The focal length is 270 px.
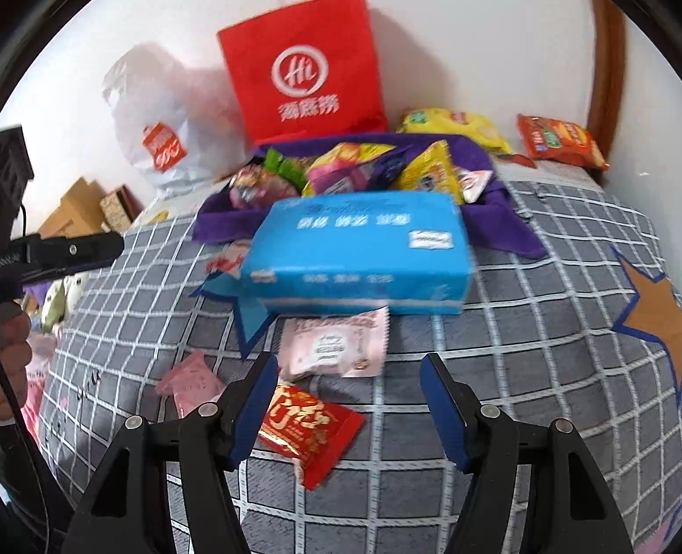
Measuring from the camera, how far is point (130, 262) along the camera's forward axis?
1.061 feet

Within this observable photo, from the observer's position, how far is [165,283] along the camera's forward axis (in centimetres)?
27.4

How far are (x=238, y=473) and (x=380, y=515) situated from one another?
92 millimetres

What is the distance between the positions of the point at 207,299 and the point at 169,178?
34.1 centimetres

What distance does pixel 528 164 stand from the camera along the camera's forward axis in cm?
33.4

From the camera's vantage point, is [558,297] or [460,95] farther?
[460,95]

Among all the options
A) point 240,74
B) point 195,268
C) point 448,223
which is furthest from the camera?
point 240,74

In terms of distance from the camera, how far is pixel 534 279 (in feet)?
0.627

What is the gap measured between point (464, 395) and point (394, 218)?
13.0cm

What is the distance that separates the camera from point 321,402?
0.143 m

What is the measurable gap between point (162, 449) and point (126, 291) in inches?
13.15

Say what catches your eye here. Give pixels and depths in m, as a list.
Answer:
- yellow chip bag [458, 126]: 0.354 m
- pink-white packet [335, 347]: 0.170 m
- tissue pack [362, 248]: 0.169 m
- orange packet [559, 141]: 0.315 m
- red packet [309, 428]: 0.131 m

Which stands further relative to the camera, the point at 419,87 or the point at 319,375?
the point at 419,87

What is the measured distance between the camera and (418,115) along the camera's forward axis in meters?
0.375

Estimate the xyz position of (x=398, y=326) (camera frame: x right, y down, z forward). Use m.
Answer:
(0.041, 0.036, 0.191)

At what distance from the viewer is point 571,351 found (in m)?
0.142

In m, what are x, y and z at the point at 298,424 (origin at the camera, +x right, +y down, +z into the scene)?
(-0.024, 0.081, 0.132)

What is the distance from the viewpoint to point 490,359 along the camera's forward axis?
160 millimetres
